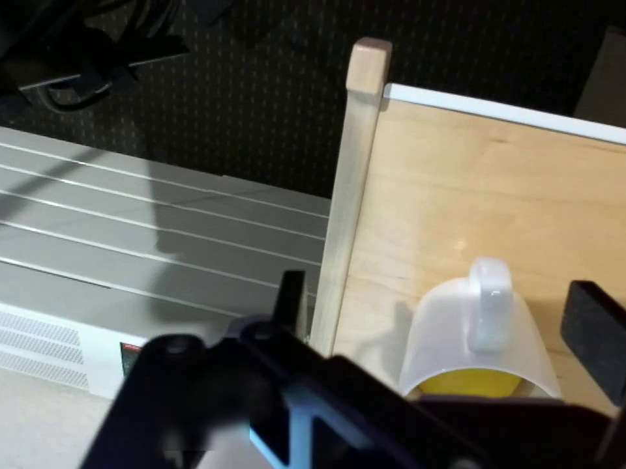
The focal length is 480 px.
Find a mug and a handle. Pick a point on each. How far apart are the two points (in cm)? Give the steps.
Mug: at (476, 354), depth ≈ 26.0 cm
Handle: at (491, 281), depth ≈ 26.7 cm
Difference across the image ≈ 4.0 cm
Depth difference = 26.7 - 26.0 = 0.7 cm
Straight-line distance = √(difference across the image² + depth difference²) = √(4.0² + 0.7²) = 4.1 cm
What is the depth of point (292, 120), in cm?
108.1
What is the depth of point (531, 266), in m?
0.326
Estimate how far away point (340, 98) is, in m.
1.033
